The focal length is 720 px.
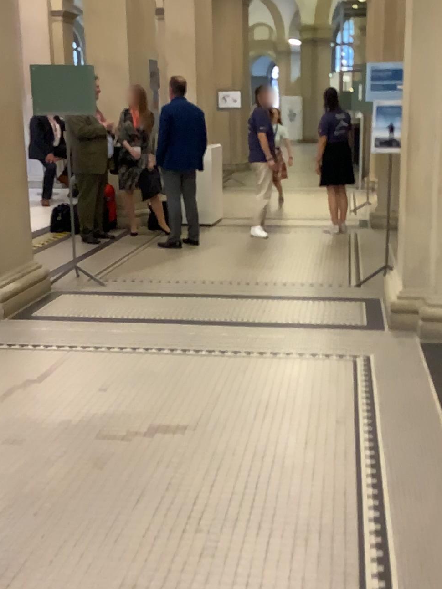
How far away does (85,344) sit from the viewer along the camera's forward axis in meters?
4.58

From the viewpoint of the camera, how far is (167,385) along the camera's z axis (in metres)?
3.94

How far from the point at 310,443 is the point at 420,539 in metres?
0.77

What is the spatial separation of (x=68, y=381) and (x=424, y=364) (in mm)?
1981

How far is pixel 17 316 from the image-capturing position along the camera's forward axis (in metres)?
5.01

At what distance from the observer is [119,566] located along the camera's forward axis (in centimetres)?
243

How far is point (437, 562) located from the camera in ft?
7.84

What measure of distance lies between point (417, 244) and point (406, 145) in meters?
0.66

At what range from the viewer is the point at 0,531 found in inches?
104

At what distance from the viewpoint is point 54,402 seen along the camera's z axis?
373 cm

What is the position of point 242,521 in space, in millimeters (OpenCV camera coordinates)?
(80, 807, 2647)

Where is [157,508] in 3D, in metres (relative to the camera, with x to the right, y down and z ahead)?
(-0.23, 0.79, 2.76)

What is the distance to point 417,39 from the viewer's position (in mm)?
4447

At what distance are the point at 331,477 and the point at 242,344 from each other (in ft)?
5.72

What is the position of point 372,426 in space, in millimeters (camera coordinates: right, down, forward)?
(702, 607, 3367)

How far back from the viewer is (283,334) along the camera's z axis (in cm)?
475
